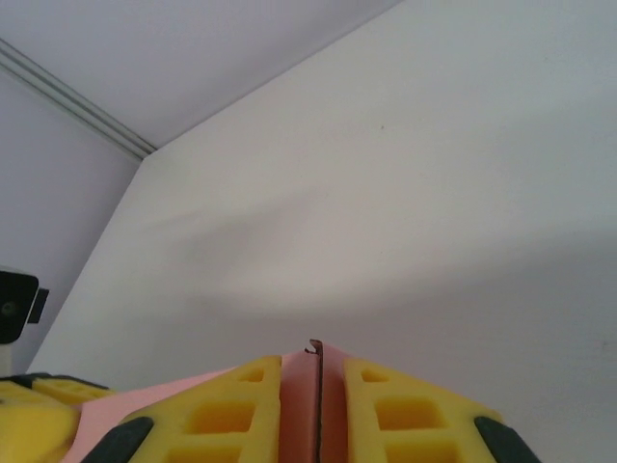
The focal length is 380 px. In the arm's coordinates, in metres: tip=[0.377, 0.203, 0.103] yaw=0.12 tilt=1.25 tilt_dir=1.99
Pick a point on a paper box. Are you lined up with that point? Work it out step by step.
Paper box: at (299, 395)
Where the gripper would land, going straight down: (467, 430)
Error right in the picture: about 0.010 m, after correcting for the viewing angle (in raw pixels, the point is left of the landing spot)
Error up in the picture: about -0.010 m, after correcting for the viewing angle (in raw pixels, the point is above the landing spot)
Picture right, in the arm's axes = (cos(yaw), sin(yaw)) = (cos(0.12), sin(0.12)) = (0.993, 0.120)
Picture up, in the arm's axes = (-sin(yaw), cos(yaw)) = (-0.120, 0.993)
Move = error right * picture right + error up * picture up = 0.010 * (0.993, 0.120) + (-0.010) * (-0.120, 0.993) = (0.011, -0.009) m
New position = tip + move = (0.377, 0.203) + (0.011, -0.009) = (0.388, 0.194) m
Length of the move = sqrt(0.011^2 + (-0.009)^2) = 0.014 m
Lined up (within 0.02 m)? 0.014 < 0.02, so yes
